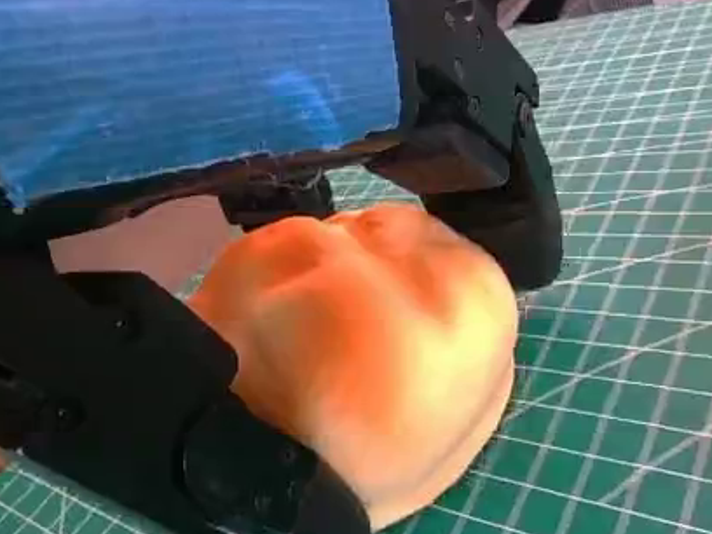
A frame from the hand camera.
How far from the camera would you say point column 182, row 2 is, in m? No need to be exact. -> roughly 0.06 m
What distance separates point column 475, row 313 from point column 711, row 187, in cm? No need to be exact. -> roughly 9 cm
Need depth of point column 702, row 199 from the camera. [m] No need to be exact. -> roughly 0.17 m
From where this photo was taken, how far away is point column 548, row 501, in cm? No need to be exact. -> roughly 13 cm
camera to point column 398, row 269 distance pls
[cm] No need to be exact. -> roughly 13 cm
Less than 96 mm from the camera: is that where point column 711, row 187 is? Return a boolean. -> false
